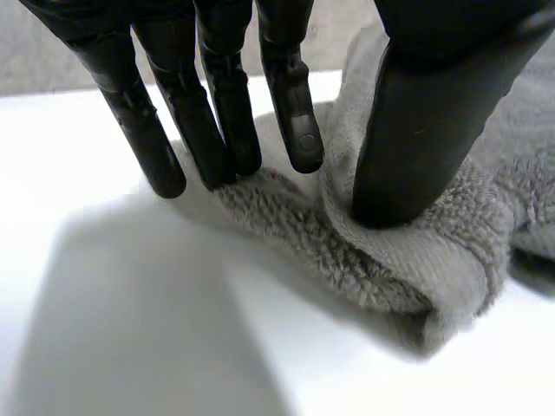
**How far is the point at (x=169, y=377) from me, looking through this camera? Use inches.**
7.1

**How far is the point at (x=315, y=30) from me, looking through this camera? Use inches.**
24.8

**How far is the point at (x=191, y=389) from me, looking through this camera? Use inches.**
6.9

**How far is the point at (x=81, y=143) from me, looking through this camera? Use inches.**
13.4

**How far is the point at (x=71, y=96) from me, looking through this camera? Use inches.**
18.7

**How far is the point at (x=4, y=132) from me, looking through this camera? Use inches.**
13.9

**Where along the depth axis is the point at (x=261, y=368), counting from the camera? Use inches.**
7.4

